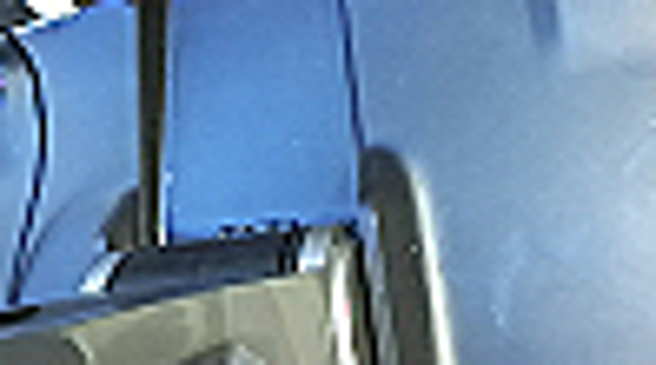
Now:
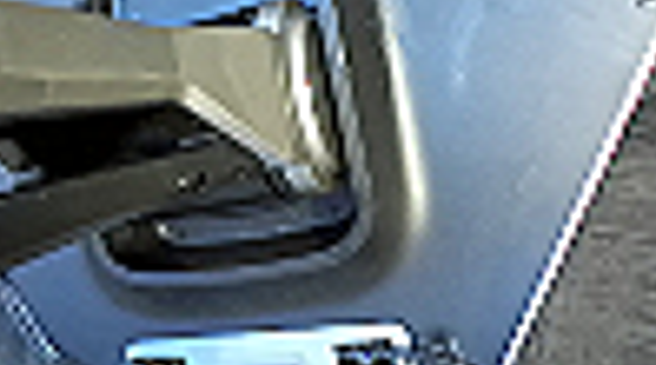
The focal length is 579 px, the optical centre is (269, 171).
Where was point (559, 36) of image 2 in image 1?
[606, 290]
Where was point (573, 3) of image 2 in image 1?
[618, 258]
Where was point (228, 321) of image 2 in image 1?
out of view
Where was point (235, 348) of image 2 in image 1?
out of view
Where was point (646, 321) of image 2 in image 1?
out of view
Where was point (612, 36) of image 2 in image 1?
out of view
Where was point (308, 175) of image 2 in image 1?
out of view
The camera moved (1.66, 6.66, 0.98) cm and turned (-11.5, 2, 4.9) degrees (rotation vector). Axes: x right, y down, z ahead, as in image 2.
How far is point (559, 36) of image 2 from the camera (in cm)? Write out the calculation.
Match in image 1: (606, 290)
Lens distortion: small
With the camera's turn undone = (606, 290) rotated by (11.5, -2, -4.9) degrees = (578, 144)
Shift in y = 144 − 36 = 108 px
Pixels from centre = 144 − 171 = -27 px
Depth = (focal length × move down − pixels from centre × move ahead) / shift = (579 × 6.66 − (-27) × 0.98) / 108 = (3856.14 − (-26.46)) / 108 = 3882.6 / 108 = 35.9 cm
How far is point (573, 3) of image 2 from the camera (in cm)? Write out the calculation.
Match in image 1: (618, 258)
Lens distortion: small
With the camera's turn undone = (618, 258) rotated by (11.5, -2, -4.9) degrees = (590, 112)
Shift in y = 112 − 3 = 109 px
Pixels from centre = 112 − 171 = -59 px
Depth = (focal length × move down − pixels from centre × move ahead) / shift = (579 × 6.66 − (-59) × 0.98) / 109 = (3856.14 − (-57.82)) / 109 = 3913.96 / 109 = 35.9 cm
